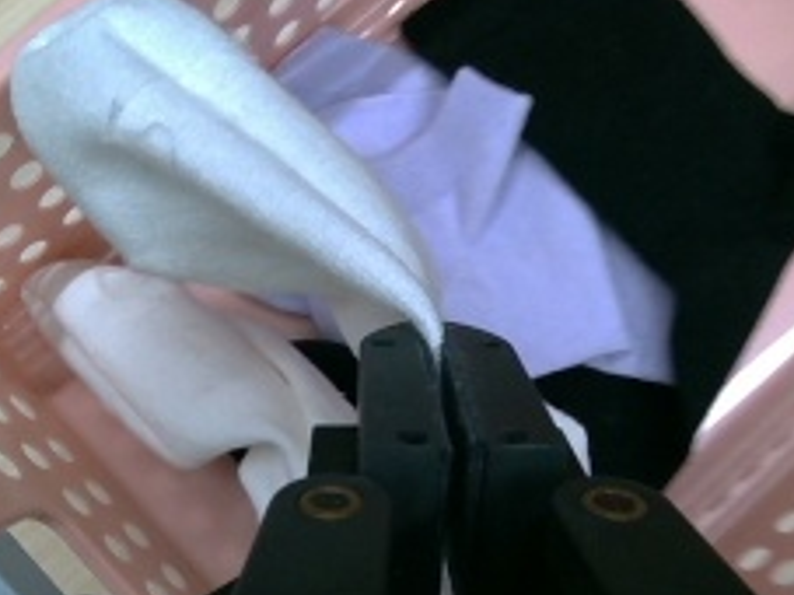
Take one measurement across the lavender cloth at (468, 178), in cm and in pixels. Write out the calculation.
True size ≈ 11.7 cm
Endpoints: (371, 46), (606, 368)
Apparent size = sqrt((606 - 371)^2 + (368 - 46)^2) = 399 px
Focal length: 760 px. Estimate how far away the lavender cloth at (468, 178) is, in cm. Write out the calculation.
Distance from the camera = focal length * true size / apparent size = 760 * 11.7 / 399 = 22.3 cm
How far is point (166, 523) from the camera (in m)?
0.221
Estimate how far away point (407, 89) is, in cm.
22.2
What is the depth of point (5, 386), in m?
0.200
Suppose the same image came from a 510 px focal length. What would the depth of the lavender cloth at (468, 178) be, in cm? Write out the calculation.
Distance from the camera = focal length * true size / apparent size = 510 * 11.7 / 399 = 15.0 cm
